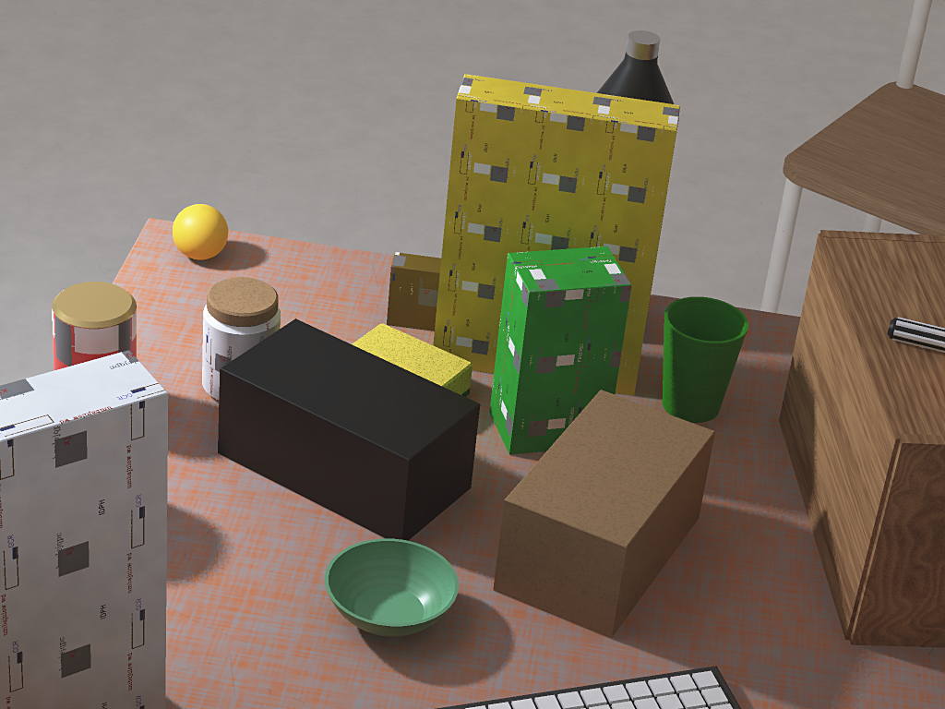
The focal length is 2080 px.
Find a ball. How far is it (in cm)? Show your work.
Location: (200, 232)
Edge pixels: (200, 204), (200, 259)
Size in the image = 259 - 204 = 55 px
True size: about 5.6 cm
Depth = focal length * true size / size in the image = 2080 * 5.6 / 55 = 211.8 cm
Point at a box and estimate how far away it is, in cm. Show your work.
Location: (556, 342)
Edge pixels: (498, 343), (620, 357)
Size in the image = sqrt((620 - 498)^2 + (357 - 343)^2) = 123 px
True size: about 11.2 cm
Depth = focal length * true size / size in the image = 2080 * 11.2 / 123 = 189.4 cm
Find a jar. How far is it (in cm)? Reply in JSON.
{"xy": [235, 324], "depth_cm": 187.5}
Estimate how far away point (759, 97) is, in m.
4.46
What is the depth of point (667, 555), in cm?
178.7
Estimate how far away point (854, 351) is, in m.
1.74
